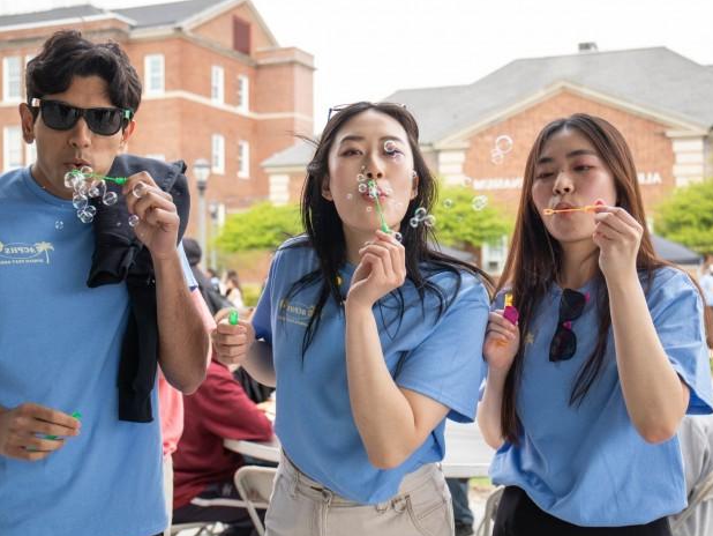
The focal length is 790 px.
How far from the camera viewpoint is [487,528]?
218 cm

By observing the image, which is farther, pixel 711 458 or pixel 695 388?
pixel 711 458

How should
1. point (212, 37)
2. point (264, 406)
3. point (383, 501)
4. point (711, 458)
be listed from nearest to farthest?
point (383, 501)
point (711, 458)
point (264, 406)
point (212, 37)

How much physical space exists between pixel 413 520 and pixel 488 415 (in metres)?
0.23

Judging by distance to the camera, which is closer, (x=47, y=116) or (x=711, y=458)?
(x=47, y=116)

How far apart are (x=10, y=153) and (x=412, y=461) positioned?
7137 mm

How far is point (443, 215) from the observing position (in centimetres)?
467

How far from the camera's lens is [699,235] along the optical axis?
4.60 meters

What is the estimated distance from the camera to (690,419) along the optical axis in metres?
2.11

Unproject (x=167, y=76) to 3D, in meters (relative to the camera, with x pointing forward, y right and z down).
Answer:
(10.24, -2.42, -2.45)

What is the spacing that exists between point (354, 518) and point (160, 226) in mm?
497

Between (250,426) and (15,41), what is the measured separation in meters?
4.93

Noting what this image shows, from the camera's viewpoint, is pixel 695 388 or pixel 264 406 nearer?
pixel 695 388

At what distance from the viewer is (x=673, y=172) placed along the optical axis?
440 centimetres

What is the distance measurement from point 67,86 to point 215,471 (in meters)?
1.59

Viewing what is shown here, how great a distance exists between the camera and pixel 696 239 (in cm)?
462

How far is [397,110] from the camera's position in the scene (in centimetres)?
121

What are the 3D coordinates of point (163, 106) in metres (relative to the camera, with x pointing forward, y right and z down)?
(11.11, -2.70, -2.25)

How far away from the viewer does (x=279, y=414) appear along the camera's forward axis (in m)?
1.18

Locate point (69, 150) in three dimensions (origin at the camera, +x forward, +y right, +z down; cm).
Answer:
(120, -43, -18)

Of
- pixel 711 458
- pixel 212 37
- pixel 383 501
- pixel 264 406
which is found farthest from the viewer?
pixel 212 37

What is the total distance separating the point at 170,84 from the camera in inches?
409

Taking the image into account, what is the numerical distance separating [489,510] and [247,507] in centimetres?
69
